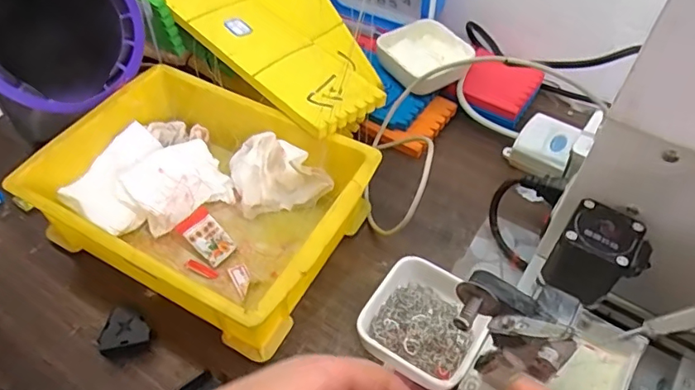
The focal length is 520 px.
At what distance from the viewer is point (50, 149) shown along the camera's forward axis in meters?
0.427

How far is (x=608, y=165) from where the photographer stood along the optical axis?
33.4 centimetres

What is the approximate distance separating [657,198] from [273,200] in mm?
295

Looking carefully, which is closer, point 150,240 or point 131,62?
point 150,240

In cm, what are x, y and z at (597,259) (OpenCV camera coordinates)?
(15.3, 3.9, 32.1)

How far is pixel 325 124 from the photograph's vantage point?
0.427 metres

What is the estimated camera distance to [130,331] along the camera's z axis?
37.9cm

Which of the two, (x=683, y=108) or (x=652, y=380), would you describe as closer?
(x=683, y=108)

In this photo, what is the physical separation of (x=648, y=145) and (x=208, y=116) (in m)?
0.365

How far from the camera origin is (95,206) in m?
0.437

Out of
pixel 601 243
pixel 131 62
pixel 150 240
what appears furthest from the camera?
pixel 131 62

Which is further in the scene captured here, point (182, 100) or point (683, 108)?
point (182, 100)

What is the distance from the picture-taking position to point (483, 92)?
0.548 metres

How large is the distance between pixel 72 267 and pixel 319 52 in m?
0.298

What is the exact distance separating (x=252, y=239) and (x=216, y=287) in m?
0.054

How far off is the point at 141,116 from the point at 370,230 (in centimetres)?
24.3

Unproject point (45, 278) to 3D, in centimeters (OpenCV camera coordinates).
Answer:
(-25.3, 7.0, 43.1)

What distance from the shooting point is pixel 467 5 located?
0.564 metres

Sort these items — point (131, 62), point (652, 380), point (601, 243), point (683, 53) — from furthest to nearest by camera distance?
point (131, 62) → point (652, 380) → point (601, 243) → point (683, 53)

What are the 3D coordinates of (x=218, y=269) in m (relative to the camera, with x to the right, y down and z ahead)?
(-0.107, 0.062, 0.428)

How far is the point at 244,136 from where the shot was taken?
19.07 inches

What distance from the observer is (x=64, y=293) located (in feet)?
1.387

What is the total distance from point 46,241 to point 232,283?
176mm
